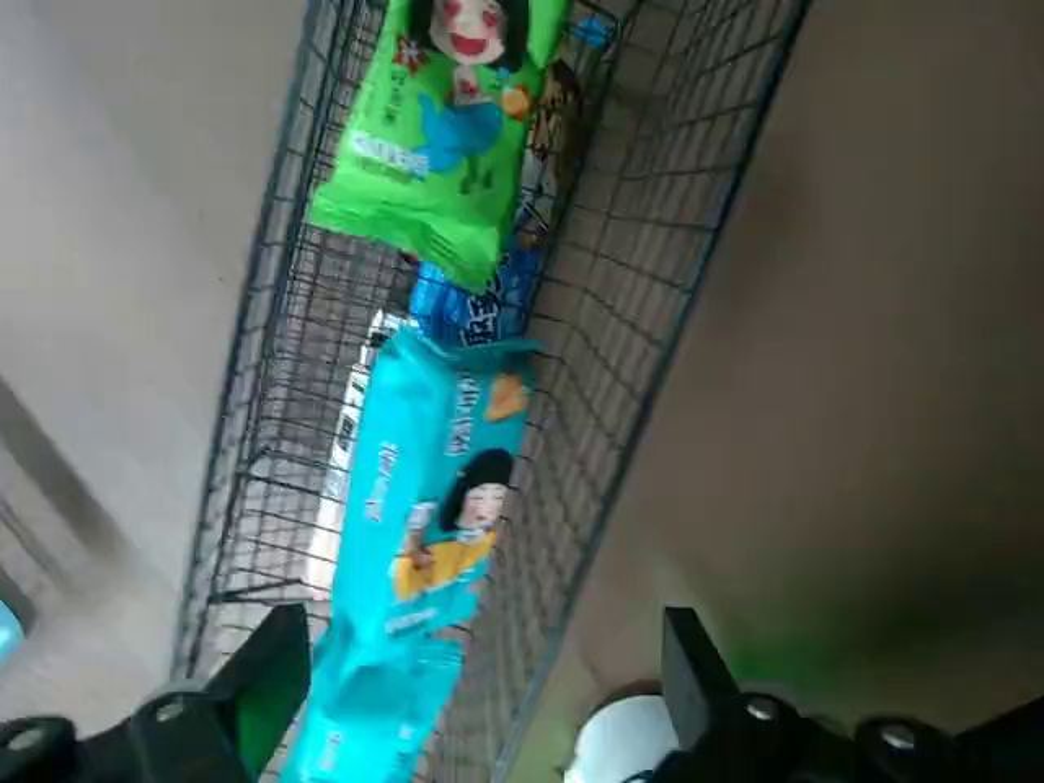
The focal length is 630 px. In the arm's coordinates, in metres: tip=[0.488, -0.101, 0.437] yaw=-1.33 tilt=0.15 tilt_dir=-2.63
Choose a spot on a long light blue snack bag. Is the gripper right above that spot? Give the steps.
Long light blue snack bag: pixel (428, 521)
Where the gripper would land: (492, 515)
Error right in the picture ≈ -0.018 m
Error up in the picture ≈ 0.009 m
Picture right, in the arm's axes = (cos(yaw), sin(yaw)) = (cos(-1.33), sin(-1.33)) = (0.238, -0.971)
Picture up, in the arm's axes = (-sin(yaw), cos(yaw)) = (0.971, 0.238)
Move = error right × picture right + error up × picture up = -0.018 × (0.238, -0.971) + 0.009 × (0.971, 0.238) = (0.004, 0.020) m
New position = tip + move = (0.488, -0.101) + (0.004, 0.020) = (0.492, -0.081) m
Length of the move = √(0.004² + 0.020²) = 0.02040 m
Lined up (within 0.02 m)? 0.02040 ≥ 0.02, so no
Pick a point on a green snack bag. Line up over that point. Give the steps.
Green snack bag: pixel (442, 129)
Where the gripper would land: (492, 515)
Error right in the picture ≈ -0.009 m
Error up in the picture ≈ 0.117 m
Picture right, in the arm's axes = (cos(yaw), sin(yaw)) = (cos(-1.33), sin(-1.33)) = (0.238, -0.971)
Picture up, in the arm's axes = (-sin(yaw), cos(yaw)) = (0.971, 0.238)
Move = error right × picture right + error up × picture up = -0.009 × (0.238, -0.971) + 0.117 × (0.971, 0.238) = (0.111, 0.037) m
New position = tip + move = (0.488, -0.101) + (0.111, 0.037) = (0.599, -0.064) m
Length of the move = √(0.111² + 0.037²) = 0.117 m
Lined up before moving (within 0.02 m)? 0.117 ≥ 0.02, so no
